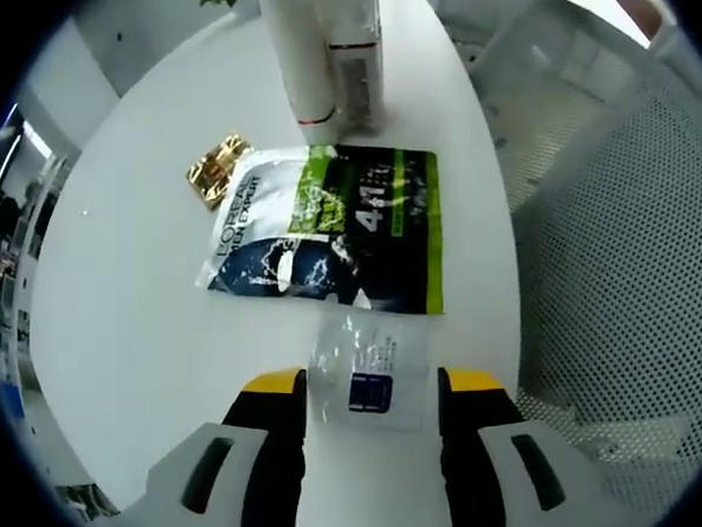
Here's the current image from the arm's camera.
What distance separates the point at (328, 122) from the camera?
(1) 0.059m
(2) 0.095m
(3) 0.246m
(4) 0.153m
(4)
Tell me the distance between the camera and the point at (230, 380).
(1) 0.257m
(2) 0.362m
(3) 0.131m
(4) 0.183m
(3)
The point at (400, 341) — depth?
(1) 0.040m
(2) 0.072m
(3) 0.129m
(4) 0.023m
(3)
